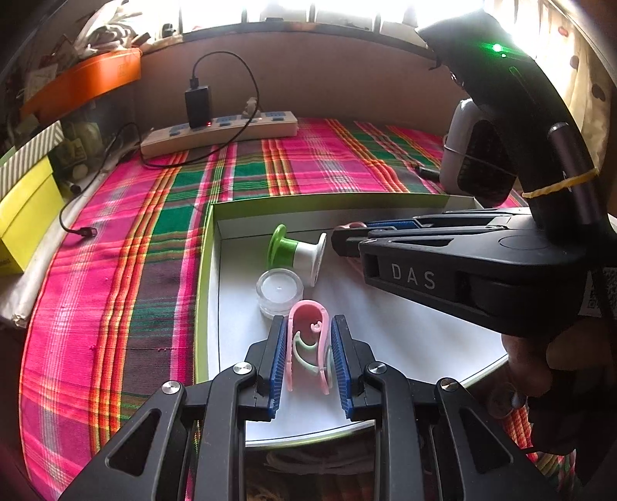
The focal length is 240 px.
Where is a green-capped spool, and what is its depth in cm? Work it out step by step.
Pixel: (281, 249)
Edge pixels: (268, 245), (295, 251)
Span in the image = sqrt((295 - 268)^2 + (251 - 245)^2) = 28 px
Physical span ≈ 1.6 cm
Depth = focal length * physical span / span in the image = 240 * 1.6 / 28 = 13.7 cm
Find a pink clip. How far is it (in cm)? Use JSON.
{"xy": [309, 319], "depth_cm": 12.3}
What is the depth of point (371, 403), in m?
0.07
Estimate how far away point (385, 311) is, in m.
0.15
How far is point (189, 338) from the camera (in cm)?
12.7
